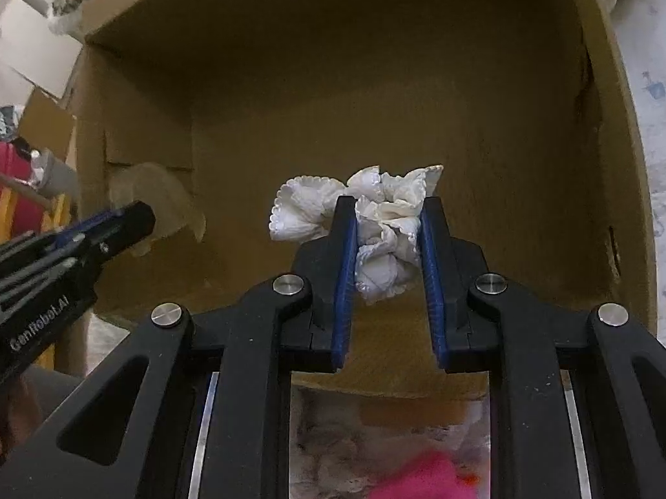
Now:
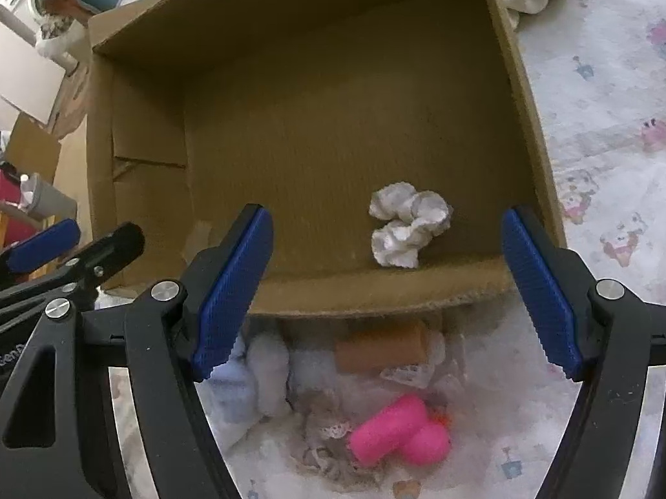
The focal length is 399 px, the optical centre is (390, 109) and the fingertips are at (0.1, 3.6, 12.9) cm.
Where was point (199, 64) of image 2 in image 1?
[209, 55]
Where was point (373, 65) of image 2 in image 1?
[413, 69]
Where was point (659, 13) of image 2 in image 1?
out of view
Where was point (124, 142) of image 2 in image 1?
[119, 144]
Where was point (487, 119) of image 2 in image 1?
[548, 143]
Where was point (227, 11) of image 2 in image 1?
out of view
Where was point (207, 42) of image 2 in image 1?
[218, 33]
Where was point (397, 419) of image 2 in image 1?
[424, 484]
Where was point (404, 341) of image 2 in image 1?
[439, 403]
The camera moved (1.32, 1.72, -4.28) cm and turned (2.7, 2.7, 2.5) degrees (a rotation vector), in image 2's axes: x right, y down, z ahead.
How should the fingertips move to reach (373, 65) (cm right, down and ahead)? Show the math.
In image 1: (413, 69)
Lens distortion: small
With the camera's turn undone = (413, 69) rotated by (-2.7, -2.7, -2.5) degrees = (393, 87)
Parallax in y = 87 - 65 = 22 px
Pixels from centre = 87 - 109 = -22 px
Depth = (focal length * move down - pixels from centre * move ahead) / parallax = (399 * 1.72 - (-22) * (-4.28)) / 22 = (686.28 - 94.16) / 22 = 592.12 / 22 = 26.9 cm
Right of the camera = (x - centre x) * depth / focal length = (373 - 390) * 26.9 / 399 = -1.1 cm
Down from the camera = (y - centre y) * depth / focal length = (65 - 109) * 26.9 / 399 = -3.0 cm
Offset = (right, down, depth) - fingertips = (-1.1, -3.0, 26.9) - (0.1, 3.6, 12.9) = (-1.2, -6.6, 14.0) cm
If I closed now, would that point be between the fingertips? no
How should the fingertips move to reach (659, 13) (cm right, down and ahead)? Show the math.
In image 1: out of view, so can't triangulate
Depth by eye ≈ 22.8 cm
Right of the camera ≈ 19.0 cm
Down from the camera ≈ -6.8 cm
Offset = (right, down, depth) - fingertips = (19.0, -6.8, 22.8) - (0.1, 3.6, 12.9) = (18.9, -10.4, 9.9) cm
If I closed now, would that point be between the fingertips? no
